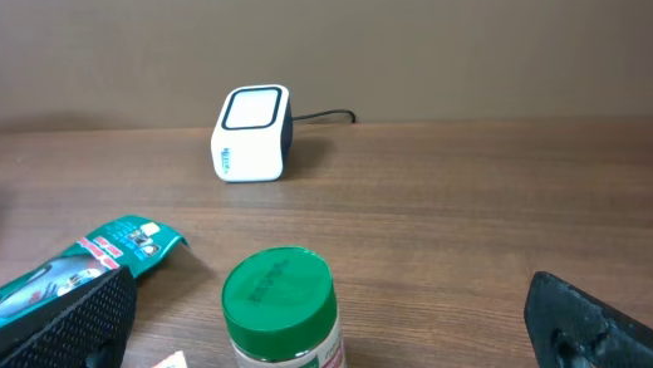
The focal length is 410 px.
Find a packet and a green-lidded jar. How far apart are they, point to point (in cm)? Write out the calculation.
Packet: at (131, 243), depth ≈ 36.9 cm
Green-lidded jar: at (279, 298), depth ≈ 22.6 cm
Offset in the image plane ≈ 15.3 cm
Depth offset = 36.9 - 22.6 = 14.3 cm
Total distance = √(offset in the image plane² + depth offset²) = √(15.3² + 14.3²) = 20.9 cm
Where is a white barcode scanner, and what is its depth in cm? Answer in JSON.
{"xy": [251, 137], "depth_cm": 49.7}
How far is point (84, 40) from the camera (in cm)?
67.4
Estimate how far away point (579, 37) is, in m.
0.523
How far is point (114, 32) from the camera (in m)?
0.655
